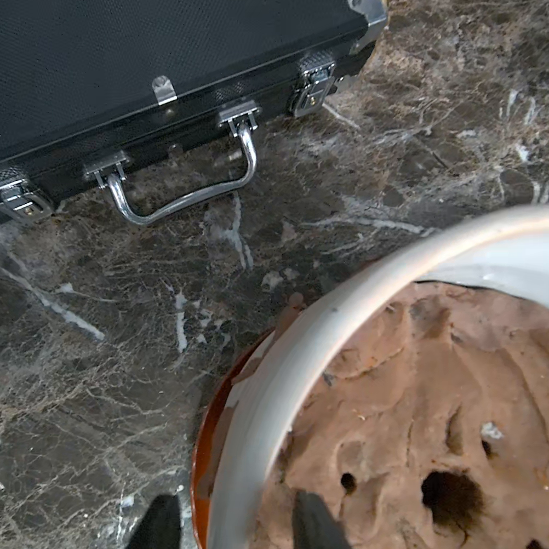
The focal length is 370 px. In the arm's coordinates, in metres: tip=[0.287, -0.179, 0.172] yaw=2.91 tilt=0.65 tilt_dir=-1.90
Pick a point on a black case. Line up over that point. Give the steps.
Black case: pixel (89, 67)
Going straight down, the gripper lands at: (236, 510)
Error right in the image ≈ -0.078 m
Error up in the image ≈ 0.194 m
Image right, in the arm's axes = (cos(yaw), sin(yaw)) = (cos(2.91), sin(2.91)) = (-0.973, 0.230)
Image up, in the arm's axes = (-sin(yaw), cos(yaw)) = (-0.230, -0.973)
Move = error right × image right + error up × image up = -0.078 × (-0.973, 0.230) + 0.194 × (-0.230, -0.973) = (0.031, -0.207) m
Target = tip + move = (0.287, -0.179) + (0.031, -0.207) = (0.318, -0.386) m
Distance to move = √(0.031² + (-0.207)²) = 0.209 m
Already lined up (within 0.02 m)? 0.209 ≥ 0.02, so no
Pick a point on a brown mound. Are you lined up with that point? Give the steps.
Brown mound: pixel (458, 438)
Going straight down, the gripper lands at: (236, 510)
Error right in the image ≈ 0.080 m
Error up in the image ≈ 0.012 m
Image right, in the arm's axes = (cos(yaw), sin(yaw)) = (cos(2.91), sin(2.91)) = (-0.973, 0.230)
Image up, in the arm's axes = (-sin(yaw), cos(yaw)) = (-0.230, -0.973)
Move = error right × image right + error up × image up = 0.080 × (-0.973, 0.230) + 0.012 × (-0.230, -0.973) = (-0.081, 0.007) m
Target = tip + move = (0.287, -0.179) + (-0.081, 0.007) = (0.206, -0.172) m
Distance to move = √((-0.081)² + 0.007²) = 0.081 m
Lined up (within 0.02 m)? 0.081 ≥ 0.02, so no
